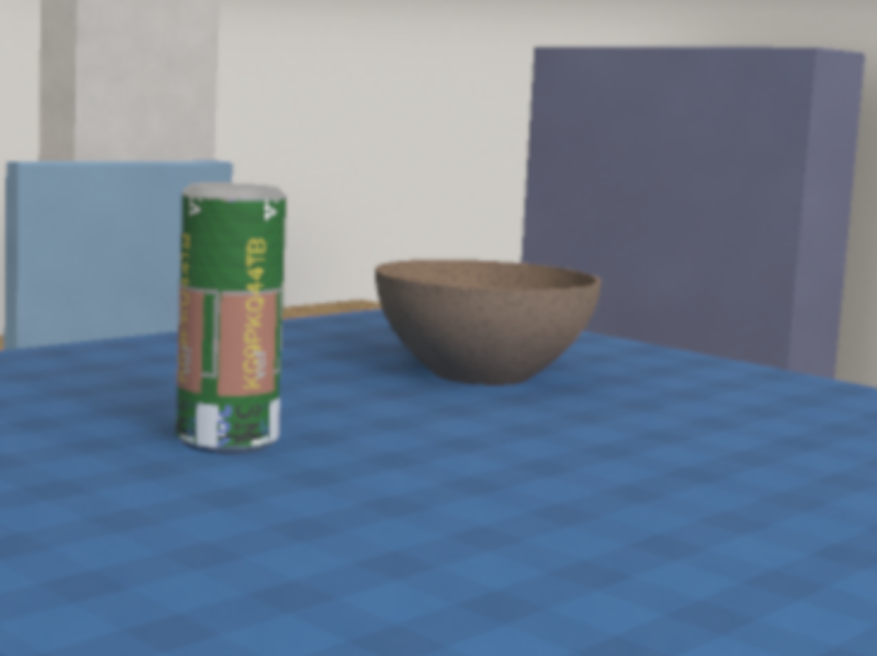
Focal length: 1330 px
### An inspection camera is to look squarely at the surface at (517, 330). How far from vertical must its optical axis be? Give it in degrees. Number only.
66

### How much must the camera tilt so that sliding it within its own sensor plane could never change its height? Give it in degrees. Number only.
80

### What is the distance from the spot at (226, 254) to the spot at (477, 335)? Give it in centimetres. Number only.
22.4

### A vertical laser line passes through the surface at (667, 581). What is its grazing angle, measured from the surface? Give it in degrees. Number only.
90

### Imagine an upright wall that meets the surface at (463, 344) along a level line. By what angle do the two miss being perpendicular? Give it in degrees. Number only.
56

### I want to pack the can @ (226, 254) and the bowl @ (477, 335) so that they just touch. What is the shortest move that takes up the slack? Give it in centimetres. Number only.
15.1

